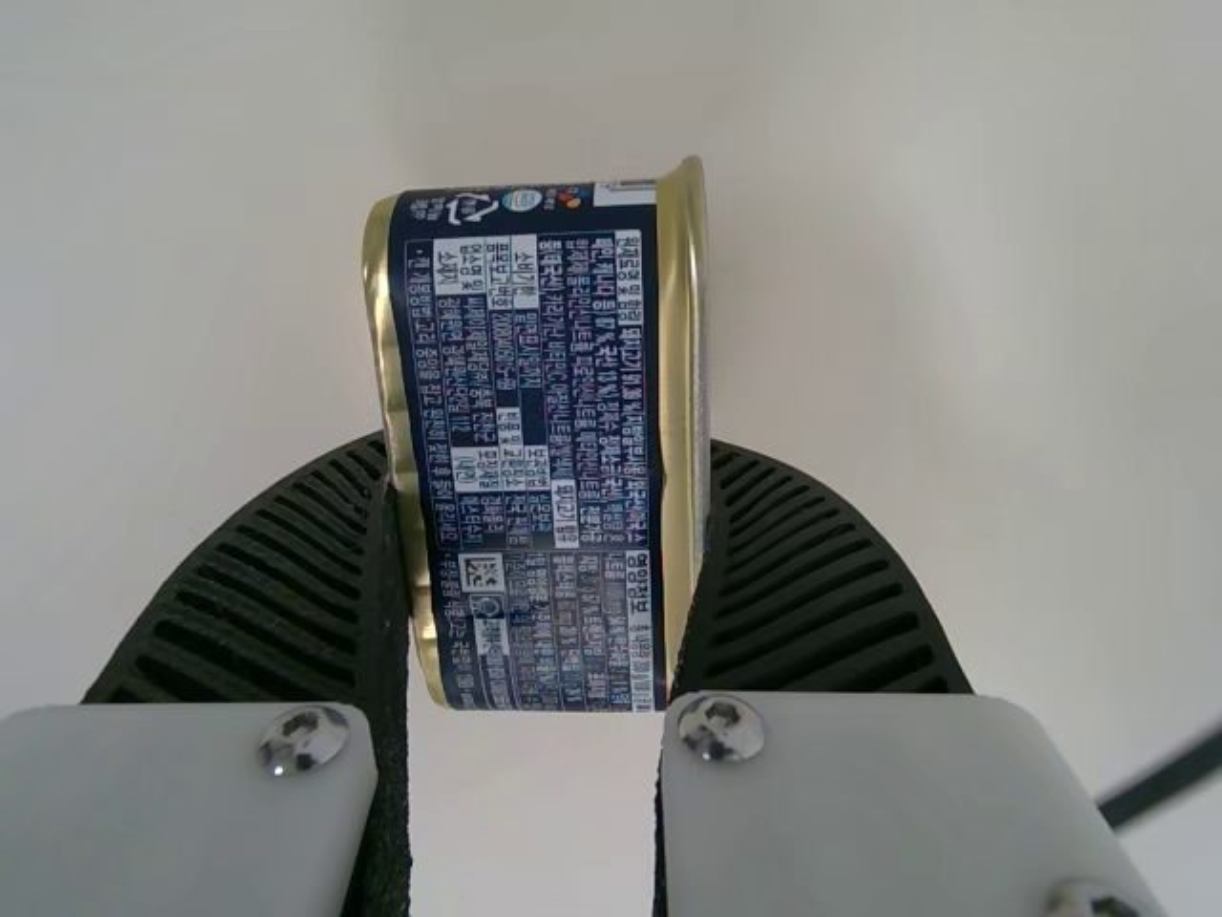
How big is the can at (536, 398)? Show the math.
Physical size ≈ 7.8 cm
Opposite edges: (531, 184), (544, 711)
Size in the image = √((544 - 531)² + (711 - 184)²) = 527 px
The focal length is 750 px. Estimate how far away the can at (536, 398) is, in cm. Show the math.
Distance from the camera = focal length · physical size / size in the image = 750 · 7.8 / 527 = 11.1 cm
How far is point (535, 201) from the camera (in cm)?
9.7
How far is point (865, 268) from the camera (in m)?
0.215
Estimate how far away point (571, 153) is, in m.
0.196
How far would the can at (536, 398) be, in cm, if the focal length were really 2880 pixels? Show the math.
Distance from the camera = focal length · physical size / size in the image = 2880 · 7.8 / 527 = 42.6 cm
